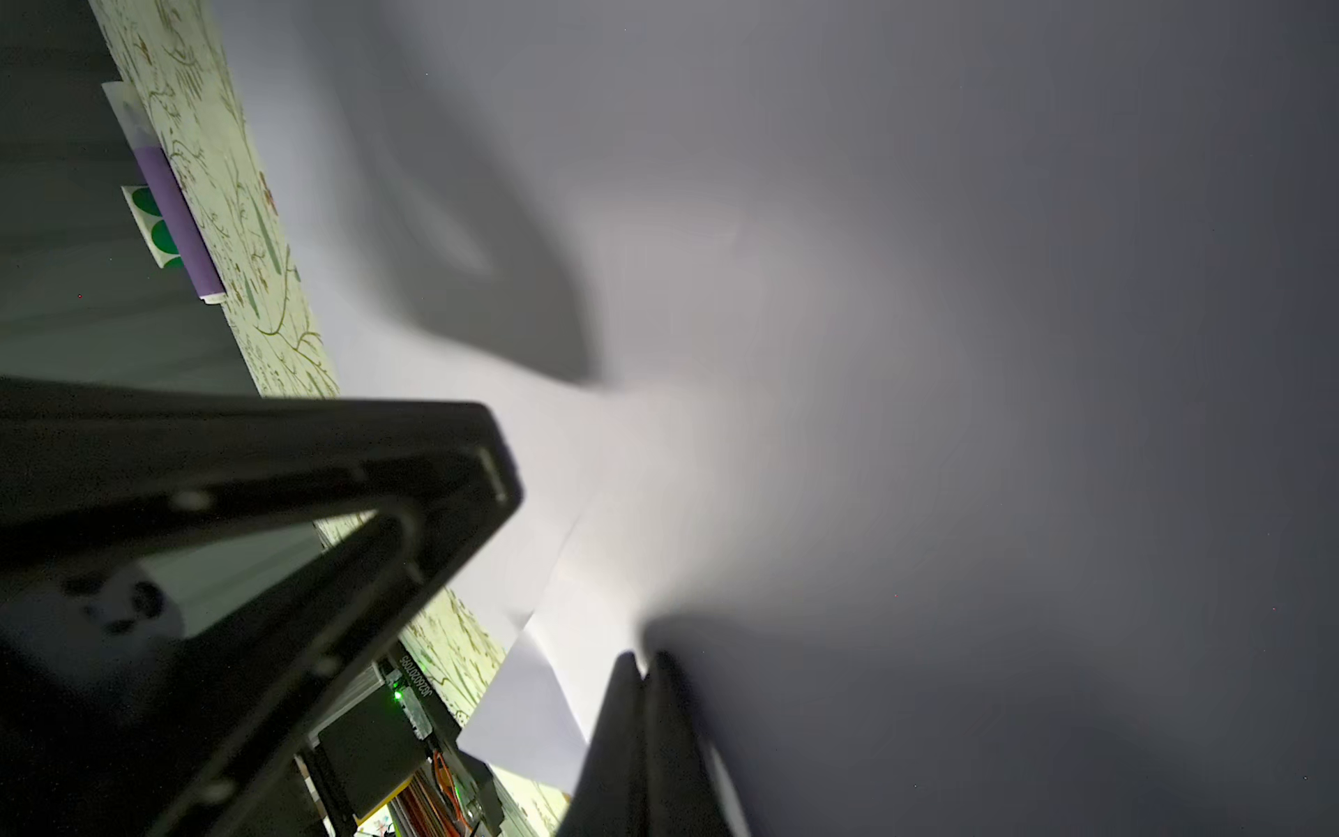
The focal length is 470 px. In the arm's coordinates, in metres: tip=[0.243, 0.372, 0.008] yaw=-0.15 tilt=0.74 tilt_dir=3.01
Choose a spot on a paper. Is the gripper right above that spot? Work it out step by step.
Paper: pixel (870, 291)
Where the gripper would land: (658, 672)
Offset right in the picture ~ 0.027 m
Offset up in the picture ~ 0.078 m
Picture right, in the arm's axes = (cos(yaw), sin(yaw)) = (cos(-0.15), sin(-0.15)) = (0.989, -0.149)
Picture up, in the arm's axes = (-sin(yaw), cos(yaw)) = (0.149, 0.989)
Move = offset right * picture right + offset up * picture up = 0.027 * (0.989, -0.149) + 0.078 * (0.149, 0.989) = (0.038, 0.073) m
Target = tip + move = (0.243, 0.372) + (0.038, 0.073) = (0.281, 0.445) m
Distance to move = sqrt(0.038**2 + 0.073**2) = 0.082 m
Lined up (within 0.02 m)? 0.082 >= 0.02, so no
